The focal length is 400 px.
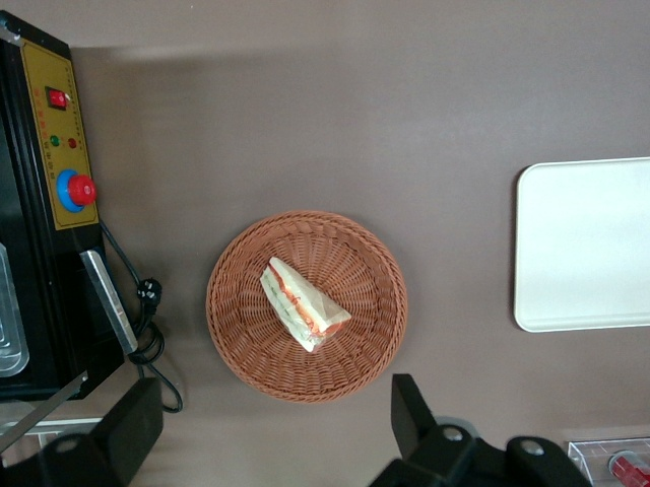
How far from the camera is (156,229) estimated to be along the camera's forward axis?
61.1cm

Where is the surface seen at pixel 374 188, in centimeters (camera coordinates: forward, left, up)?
(59.9, -7.0, 9.2)

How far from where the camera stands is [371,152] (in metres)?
0.590

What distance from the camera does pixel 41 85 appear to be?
48.9cm

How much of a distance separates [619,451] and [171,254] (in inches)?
32.19

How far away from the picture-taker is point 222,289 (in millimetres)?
589

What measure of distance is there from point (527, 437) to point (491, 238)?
0.540 meters

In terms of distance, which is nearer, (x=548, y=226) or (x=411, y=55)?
(x=411, y=55)

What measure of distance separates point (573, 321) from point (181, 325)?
0.634 meters

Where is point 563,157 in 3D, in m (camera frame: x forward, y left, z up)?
(0.589, -0.354, 0.137)

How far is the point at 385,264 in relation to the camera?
56.4 centimetres

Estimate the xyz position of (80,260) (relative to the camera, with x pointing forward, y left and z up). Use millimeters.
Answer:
(549, 347, -16)

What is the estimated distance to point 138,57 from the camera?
56.9 cm

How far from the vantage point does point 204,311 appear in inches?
24.98

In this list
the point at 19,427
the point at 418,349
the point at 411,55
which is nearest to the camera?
the point at 19,427

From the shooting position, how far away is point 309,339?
513 mm

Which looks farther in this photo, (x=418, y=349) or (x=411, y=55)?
(x=418, y=349)

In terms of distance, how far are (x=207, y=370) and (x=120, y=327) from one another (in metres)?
0.170

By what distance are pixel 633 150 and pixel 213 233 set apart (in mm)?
647

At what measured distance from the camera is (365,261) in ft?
1.972

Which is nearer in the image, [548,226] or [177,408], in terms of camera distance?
[548,226]

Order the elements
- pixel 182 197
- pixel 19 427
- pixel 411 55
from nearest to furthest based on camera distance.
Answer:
pixel 19 427, pixel 411 55, pixel 182 197

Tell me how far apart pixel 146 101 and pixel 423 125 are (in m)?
0.410
